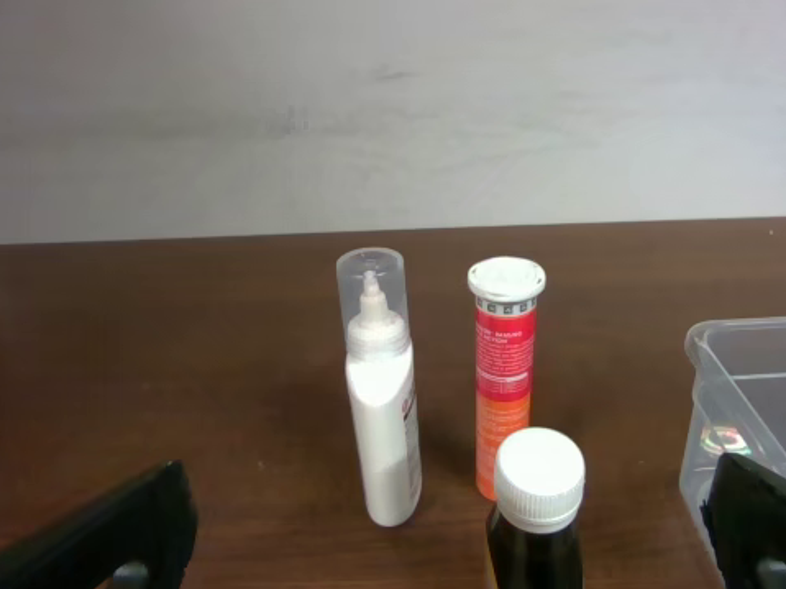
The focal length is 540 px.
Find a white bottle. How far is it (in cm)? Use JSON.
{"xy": [379, 361], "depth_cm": 24.3}
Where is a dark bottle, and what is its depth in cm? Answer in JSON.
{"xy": [540, 466], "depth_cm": 17.5}
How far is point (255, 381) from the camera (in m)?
0.395
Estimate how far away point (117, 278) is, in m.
0.542
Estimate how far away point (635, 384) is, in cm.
38.0
